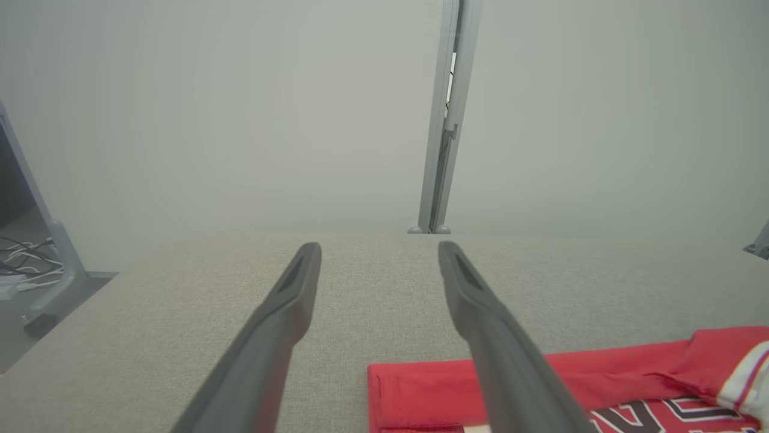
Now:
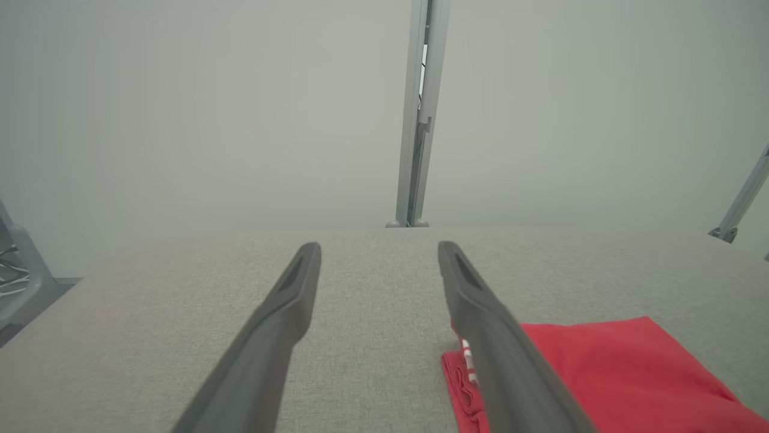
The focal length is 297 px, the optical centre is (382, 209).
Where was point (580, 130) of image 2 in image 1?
[610, 140]
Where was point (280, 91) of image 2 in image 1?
[309, 97]
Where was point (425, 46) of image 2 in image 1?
[454, 54]
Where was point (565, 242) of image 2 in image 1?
[595, 253]
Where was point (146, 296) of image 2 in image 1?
[182, 291]
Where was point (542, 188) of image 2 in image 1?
[568, 198]
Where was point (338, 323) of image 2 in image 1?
[369, 327]
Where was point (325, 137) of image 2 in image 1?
[351, 142]
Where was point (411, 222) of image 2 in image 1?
[432, 229]
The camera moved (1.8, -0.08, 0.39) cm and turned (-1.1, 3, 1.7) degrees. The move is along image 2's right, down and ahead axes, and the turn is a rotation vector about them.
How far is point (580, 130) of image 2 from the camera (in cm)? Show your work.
Same point in image 1: (610, 140)
Lens distortion: small
With the camera's turn undone = (610, 140) rotated by (1.1, -3, -1.7) degrees = (585, 130)
Disparity in x = 585 − 580 = 5 px, too small to triangulate
Estimated depth ≈ 68.6 cm
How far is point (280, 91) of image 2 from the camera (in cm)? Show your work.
Same point in image 1: (309, 97)
Lens distortion: small
With the camera's turn undone = (309, 97) rotated by (1.1, -3, -1.7) degrees = (288, 91)
Disparity in x = 288 − 280 = 8 px, too small to triangulate
Estimated depth ≈ 60.4 cm
